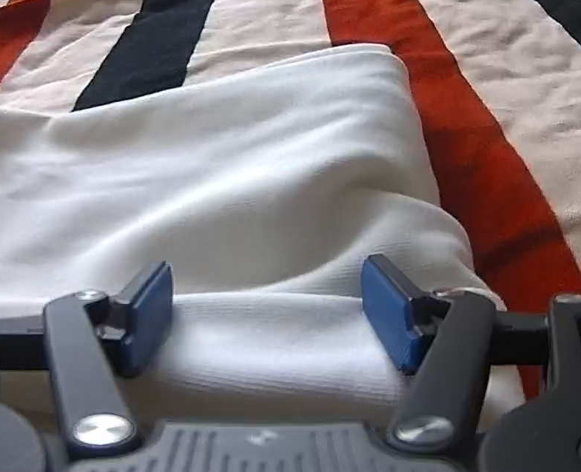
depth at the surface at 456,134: 29.8 cm
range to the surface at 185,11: 54.6 cm
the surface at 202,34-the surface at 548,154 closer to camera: The surface at 548,154
